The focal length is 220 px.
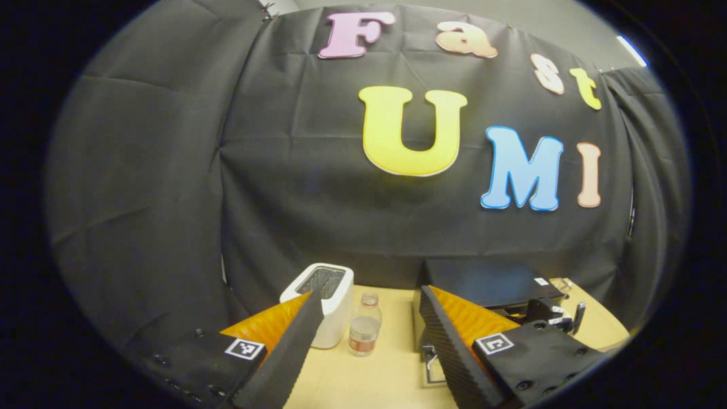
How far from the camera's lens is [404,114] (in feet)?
2.052

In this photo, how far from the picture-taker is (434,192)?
25.27 inches

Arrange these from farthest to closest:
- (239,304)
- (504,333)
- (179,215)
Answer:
1. (239,304)
2. (179,215)
3. (504,333)

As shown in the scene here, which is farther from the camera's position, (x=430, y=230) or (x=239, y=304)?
(x=239, y=304)

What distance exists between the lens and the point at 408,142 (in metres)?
0.639

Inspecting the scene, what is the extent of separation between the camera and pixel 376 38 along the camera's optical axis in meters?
0.591

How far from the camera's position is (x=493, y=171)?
60.7cm

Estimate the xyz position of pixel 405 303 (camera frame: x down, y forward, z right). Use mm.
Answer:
(370, 635, 137)

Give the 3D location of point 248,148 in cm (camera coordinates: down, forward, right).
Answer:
(-21.8, 66.3, -40.4)

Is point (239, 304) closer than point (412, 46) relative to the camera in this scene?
No

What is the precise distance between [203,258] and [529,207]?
1.136 meters

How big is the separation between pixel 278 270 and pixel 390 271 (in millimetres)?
419

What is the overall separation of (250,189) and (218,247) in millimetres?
270

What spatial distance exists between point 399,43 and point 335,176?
62.1 cm

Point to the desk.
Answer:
(377, 382)

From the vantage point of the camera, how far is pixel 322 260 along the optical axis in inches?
28.37

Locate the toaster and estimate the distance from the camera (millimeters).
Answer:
(326, 304), 401 millimeters

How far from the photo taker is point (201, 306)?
50.4 cm

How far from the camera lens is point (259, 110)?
2.105 feet
